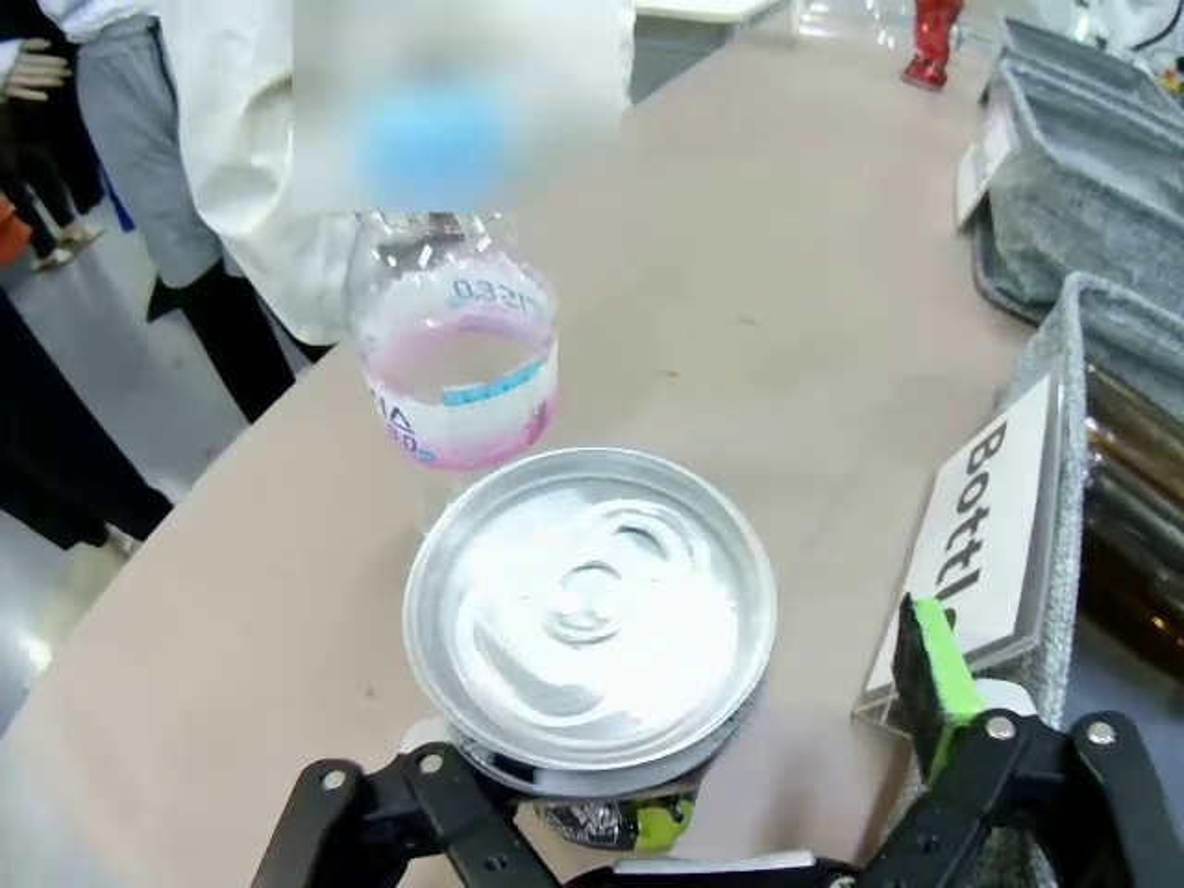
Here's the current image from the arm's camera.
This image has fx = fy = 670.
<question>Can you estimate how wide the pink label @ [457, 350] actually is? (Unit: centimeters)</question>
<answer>5.0 centimeters</answer>
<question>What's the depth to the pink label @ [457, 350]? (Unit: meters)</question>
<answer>0.158 meters</answer>
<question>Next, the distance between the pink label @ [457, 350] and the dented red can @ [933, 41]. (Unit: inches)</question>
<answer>28.0 inches</answer>
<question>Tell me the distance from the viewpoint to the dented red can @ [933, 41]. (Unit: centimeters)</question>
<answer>56.5 centimeters</answer>
